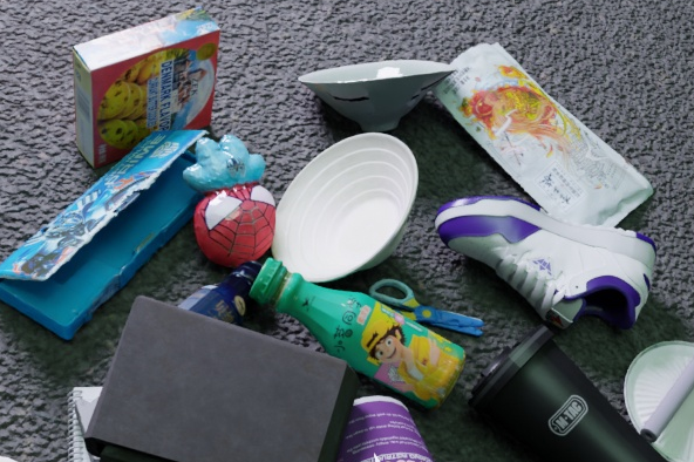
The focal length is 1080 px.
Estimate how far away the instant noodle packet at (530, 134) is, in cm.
125.9
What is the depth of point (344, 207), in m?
1.063
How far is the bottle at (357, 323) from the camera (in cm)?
102.1
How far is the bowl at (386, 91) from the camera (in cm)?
121.0
